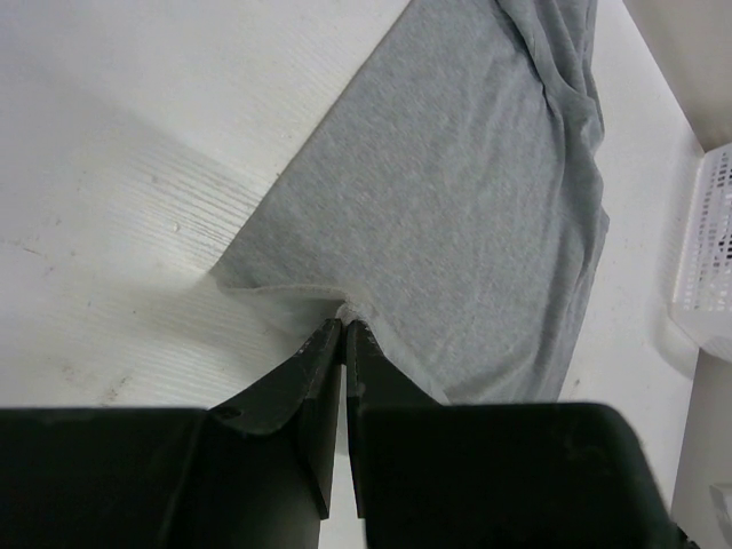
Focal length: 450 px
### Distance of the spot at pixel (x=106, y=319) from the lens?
8.2 inches

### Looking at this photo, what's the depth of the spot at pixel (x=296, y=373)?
3.8 inches

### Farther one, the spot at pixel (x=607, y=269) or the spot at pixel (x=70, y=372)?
the spot at pixel (x=607, y=269)

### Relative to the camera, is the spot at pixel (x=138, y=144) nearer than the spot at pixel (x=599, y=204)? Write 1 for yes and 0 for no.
1

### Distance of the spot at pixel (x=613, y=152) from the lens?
20.0 inches

